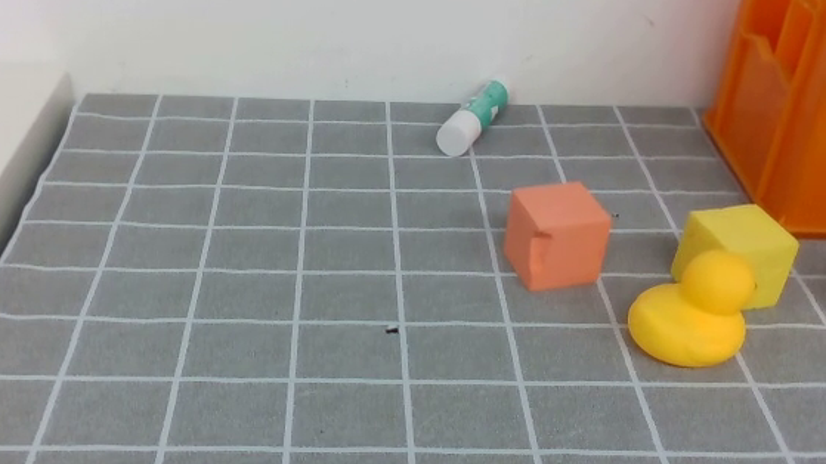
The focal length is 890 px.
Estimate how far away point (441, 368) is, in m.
0.387
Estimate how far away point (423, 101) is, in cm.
58.5
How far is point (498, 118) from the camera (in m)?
0.569
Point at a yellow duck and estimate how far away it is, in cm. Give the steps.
Position in the image: (689, 324)
Opposite edges: (678, 283), (729, 358)
Size in pixels = √((729 - 678)² + (358 - 283)²) = 91 px
True size ≈ 3.8 cm
Distance = focal length · true size / size in pixels = 890 · 3.8 / 91 = 37.2 cm
